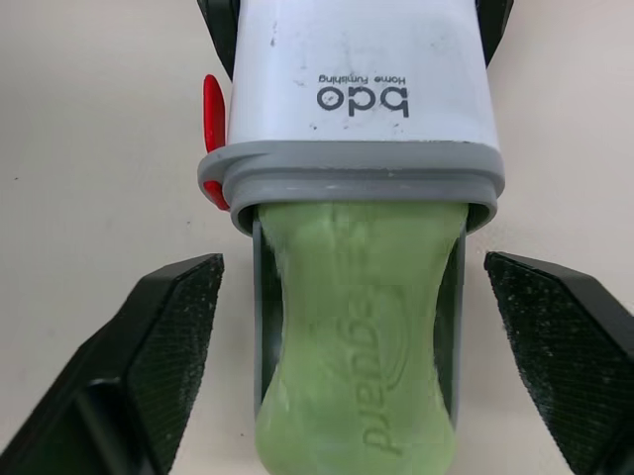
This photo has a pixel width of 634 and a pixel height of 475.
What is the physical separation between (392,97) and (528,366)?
65mm

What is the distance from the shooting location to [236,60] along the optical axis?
3.82 inches

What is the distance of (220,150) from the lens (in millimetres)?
83

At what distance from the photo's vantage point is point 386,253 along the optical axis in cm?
7.6

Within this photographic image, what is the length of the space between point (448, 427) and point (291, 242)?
54 mm

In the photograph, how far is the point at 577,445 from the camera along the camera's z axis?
0.07 metres

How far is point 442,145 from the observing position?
0.08 meters

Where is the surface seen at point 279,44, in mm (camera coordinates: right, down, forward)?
(-9, -44, 87)

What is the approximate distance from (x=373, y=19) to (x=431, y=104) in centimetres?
2.5

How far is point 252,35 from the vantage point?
0.09m

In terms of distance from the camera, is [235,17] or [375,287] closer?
[375,287]

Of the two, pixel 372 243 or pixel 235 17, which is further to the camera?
pixel 235 17

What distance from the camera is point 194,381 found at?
85 millimetres

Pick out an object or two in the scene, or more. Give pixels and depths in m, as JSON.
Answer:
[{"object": "green soap bar", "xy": [359, 297], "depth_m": 0.077}]

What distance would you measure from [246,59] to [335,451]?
0.09 meters

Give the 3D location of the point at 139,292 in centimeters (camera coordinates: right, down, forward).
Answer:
(-3.4, 1.0, 7.2)

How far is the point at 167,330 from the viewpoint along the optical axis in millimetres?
68
